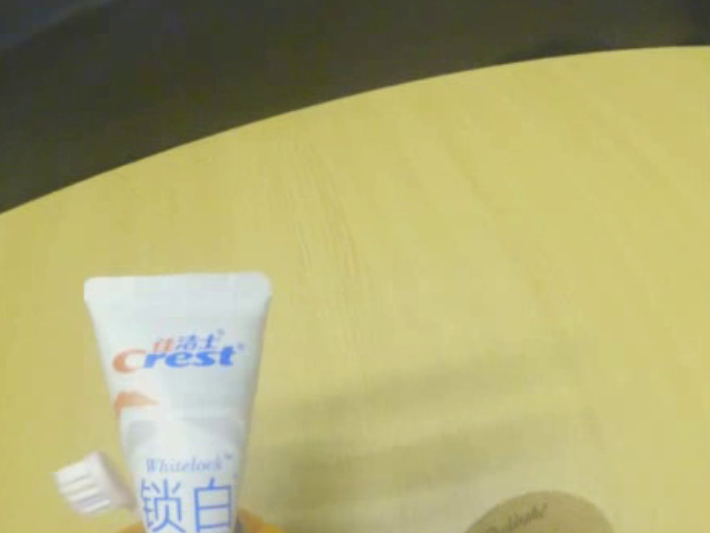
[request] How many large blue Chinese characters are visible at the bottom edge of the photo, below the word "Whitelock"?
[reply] Two
[request] Say how far pixel (33, 211) is from the table located at (445, 272).
[reply] Roughly 46.4 cm.
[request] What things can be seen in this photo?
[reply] A white toothpaste tube, a toothbrush head and a rounded brown object are in view on a light wooden table.
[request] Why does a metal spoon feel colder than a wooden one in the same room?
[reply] Metal conducts heat away from your hand faster than wood does.
[request] Can you tell how far pixel (356, 467) is from the camera?
[reply] Roughly 25.8 cm.
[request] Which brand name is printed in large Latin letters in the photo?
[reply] Crest
[request] How far is the toothpaste located at (182, 433) away from pixel (86, 438)?
[reply] Roughly 25.8 cm.
